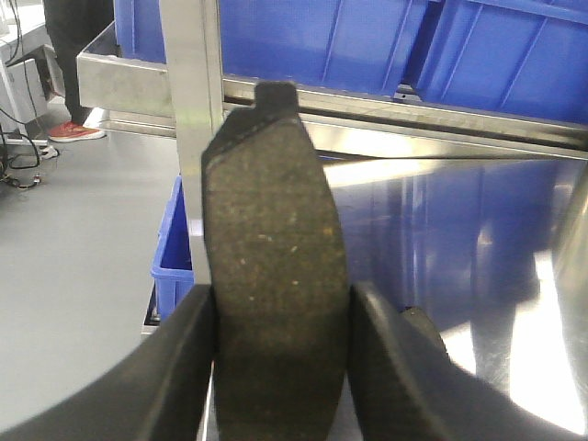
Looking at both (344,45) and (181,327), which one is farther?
(344,45)

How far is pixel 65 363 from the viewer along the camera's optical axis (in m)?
1.270

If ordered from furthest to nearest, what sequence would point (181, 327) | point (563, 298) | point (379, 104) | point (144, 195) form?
point (144, 195) → point (379, 104) → point (563, 298) → point (181, 327)

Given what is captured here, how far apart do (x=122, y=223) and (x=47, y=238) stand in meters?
0.270

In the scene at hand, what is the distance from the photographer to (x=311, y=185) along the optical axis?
103 mm

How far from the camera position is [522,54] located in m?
0.677

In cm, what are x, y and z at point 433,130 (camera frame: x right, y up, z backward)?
(22.1, 10.2, -67.6)

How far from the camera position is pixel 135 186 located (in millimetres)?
2014

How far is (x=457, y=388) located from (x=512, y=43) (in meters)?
0.716

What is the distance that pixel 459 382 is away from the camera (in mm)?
75

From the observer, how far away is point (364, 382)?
0.097m

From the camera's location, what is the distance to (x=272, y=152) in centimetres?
10.3

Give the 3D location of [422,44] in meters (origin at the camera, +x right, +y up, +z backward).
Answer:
(0.215, 0.243, -0.712)

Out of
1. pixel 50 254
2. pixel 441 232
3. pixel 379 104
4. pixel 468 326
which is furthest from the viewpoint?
pixel 50 254

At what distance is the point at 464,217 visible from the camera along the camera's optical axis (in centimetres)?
53.9

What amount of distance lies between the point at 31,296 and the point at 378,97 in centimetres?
133.3

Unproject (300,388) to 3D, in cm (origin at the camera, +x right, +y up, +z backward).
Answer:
(0.4, -4.5, -11.0)

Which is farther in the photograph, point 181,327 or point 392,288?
point 392,288

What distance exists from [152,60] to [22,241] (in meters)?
1.336

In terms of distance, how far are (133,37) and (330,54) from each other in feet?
0.959

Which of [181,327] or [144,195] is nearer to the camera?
[181,327]

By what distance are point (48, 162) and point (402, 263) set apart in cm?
210.1

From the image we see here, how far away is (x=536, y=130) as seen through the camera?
703 millimetres
